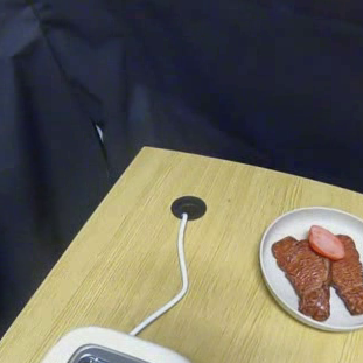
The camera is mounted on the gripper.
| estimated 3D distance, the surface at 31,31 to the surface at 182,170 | 50.3 centimeters |
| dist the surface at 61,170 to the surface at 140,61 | 37.1 centimeters |
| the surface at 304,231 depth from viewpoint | 54.3 centimeters |
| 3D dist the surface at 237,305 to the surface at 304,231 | 16.8 centimeters |
